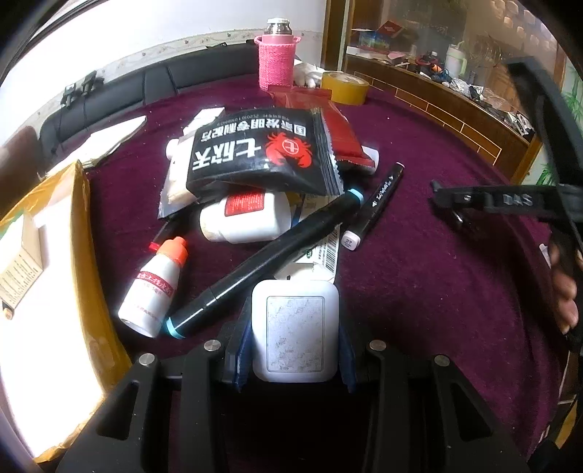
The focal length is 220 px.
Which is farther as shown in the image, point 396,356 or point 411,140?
point 411,140

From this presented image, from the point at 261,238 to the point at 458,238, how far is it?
0.186 metres

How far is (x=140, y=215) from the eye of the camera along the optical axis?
173 millimetres

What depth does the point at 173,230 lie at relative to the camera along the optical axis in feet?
0.495

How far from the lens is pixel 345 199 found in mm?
136

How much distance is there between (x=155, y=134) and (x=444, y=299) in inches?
17.06

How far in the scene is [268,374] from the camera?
88 mm

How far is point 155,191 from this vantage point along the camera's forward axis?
0.193m

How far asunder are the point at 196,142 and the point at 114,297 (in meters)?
0.124

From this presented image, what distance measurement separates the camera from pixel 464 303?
0.133 metres

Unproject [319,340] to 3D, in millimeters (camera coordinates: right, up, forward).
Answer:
(12, -41, 91)

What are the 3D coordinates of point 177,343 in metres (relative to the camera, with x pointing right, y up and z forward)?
(-0.068, -0.058, 0.110)

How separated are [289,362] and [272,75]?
514mm

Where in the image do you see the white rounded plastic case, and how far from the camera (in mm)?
[295, 328], 93 mm

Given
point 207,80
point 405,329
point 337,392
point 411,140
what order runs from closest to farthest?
point 337,392 < point 405,329 < point 411,140 < point 207,80

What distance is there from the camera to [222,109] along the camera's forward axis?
25.1 centimetres

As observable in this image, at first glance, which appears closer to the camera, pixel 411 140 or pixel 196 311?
pixel 196 311

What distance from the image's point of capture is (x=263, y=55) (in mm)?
337
